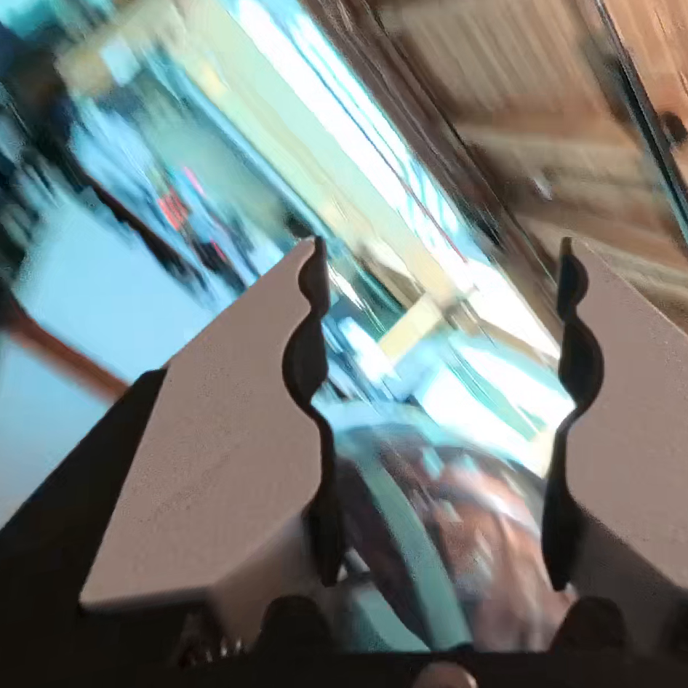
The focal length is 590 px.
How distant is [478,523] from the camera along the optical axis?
21.7 cm

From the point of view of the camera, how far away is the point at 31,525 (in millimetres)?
77

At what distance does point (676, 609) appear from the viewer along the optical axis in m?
0.060

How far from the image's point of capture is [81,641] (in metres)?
0.066

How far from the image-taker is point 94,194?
3.262 metres

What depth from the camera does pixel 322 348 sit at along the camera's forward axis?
0.368 ft

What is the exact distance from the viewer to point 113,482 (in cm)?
8.1

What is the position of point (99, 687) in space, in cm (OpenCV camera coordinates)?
(-2.1, 3.1, 6.1)

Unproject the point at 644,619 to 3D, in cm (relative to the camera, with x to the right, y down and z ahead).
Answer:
(3.5, 3.1, 6.4)

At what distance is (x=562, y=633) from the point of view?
0.058 meters

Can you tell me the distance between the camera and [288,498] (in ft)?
0.246
